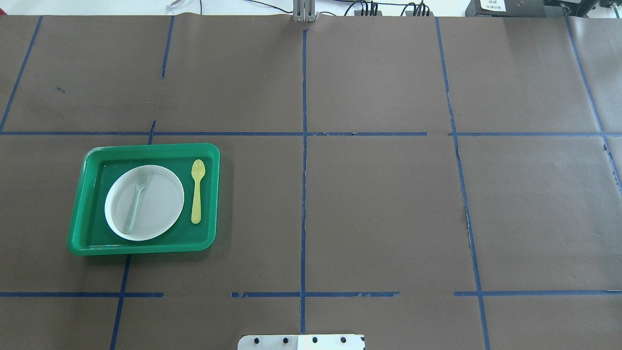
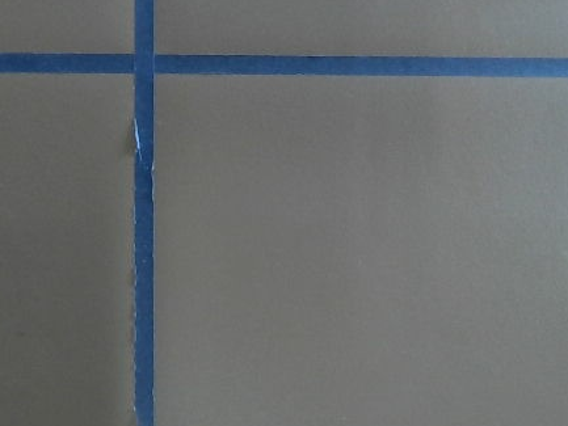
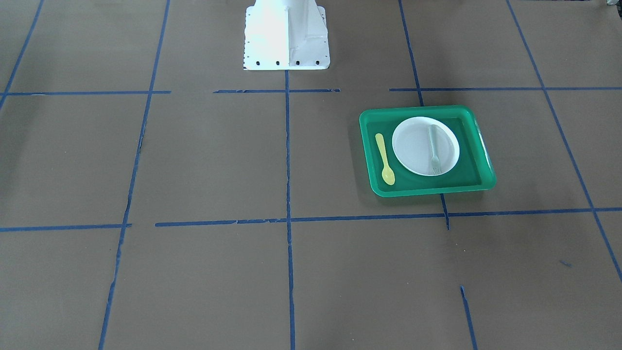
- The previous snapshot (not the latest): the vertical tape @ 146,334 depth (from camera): 11.8 inches
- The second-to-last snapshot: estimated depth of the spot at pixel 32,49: 11.6 inches
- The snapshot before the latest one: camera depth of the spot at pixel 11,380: 11.6 inches
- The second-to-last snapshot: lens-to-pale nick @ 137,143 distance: 11.8 inches
